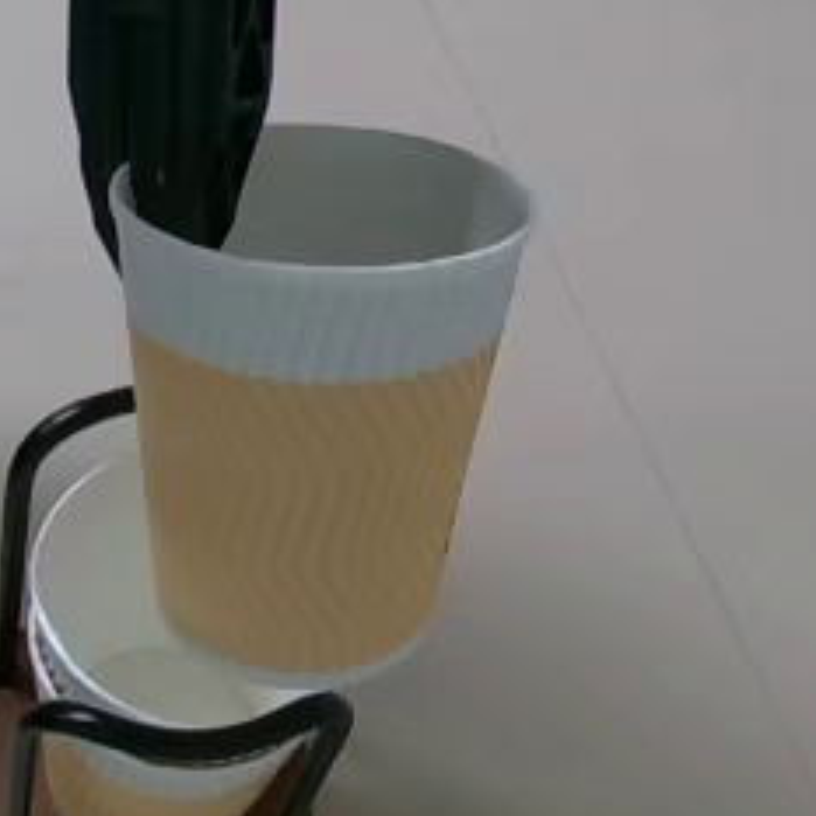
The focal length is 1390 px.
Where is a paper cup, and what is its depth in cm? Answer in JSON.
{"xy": [313, 358], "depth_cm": 21.8}
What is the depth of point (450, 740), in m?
0.40
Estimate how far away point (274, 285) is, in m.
0.21
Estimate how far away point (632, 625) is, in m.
0.43
